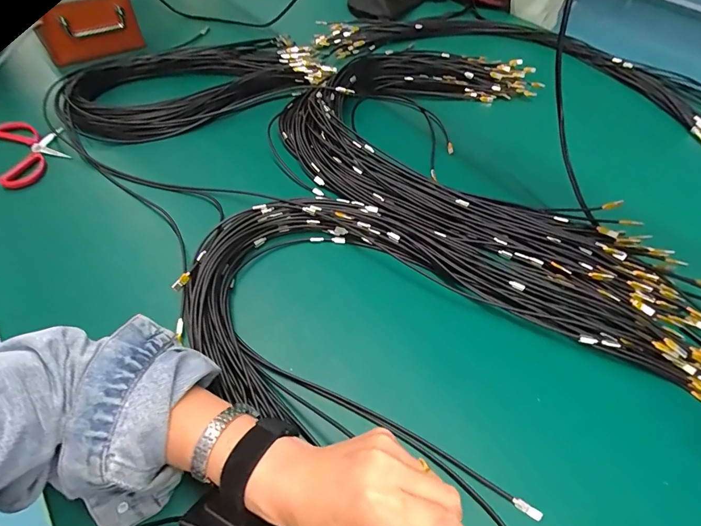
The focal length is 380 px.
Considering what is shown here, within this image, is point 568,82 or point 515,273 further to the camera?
point 568,82

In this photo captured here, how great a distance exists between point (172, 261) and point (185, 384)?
0.453 meters

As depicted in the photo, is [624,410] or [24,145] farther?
[24,145]

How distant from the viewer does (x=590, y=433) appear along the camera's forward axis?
0.359 m

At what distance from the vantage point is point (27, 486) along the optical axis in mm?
269

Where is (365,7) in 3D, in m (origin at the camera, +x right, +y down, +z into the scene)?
(0.040, -0.666, 0.988)

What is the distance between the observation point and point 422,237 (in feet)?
1.556

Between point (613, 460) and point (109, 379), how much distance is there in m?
0.434

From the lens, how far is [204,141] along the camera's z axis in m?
0.666

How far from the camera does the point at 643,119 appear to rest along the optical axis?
2.252 ft

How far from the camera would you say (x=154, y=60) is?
0.726 m

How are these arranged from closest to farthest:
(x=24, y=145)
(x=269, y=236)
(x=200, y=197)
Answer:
1. (x=269, y=236)
2. (x=200, y=197)
3. (x=24, y=145)

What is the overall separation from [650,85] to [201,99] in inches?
34.62

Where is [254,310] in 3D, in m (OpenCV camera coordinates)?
(-0.109, 0.054, 0.427)

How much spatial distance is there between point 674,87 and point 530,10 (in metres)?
0.454

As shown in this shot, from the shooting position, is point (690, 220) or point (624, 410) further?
point (690, 220)

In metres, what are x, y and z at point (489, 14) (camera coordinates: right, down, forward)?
(0.367, -0.657, 1.002)

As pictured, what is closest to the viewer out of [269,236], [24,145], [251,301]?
[251,301]

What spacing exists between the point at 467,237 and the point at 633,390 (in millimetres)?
237

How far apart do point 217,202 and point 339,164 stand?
180 millimetres

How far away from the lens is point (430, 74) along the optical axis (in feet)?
2.482

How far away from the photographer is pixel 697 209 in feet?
1.839

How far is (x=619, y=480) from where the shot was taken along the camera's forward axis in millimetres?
339
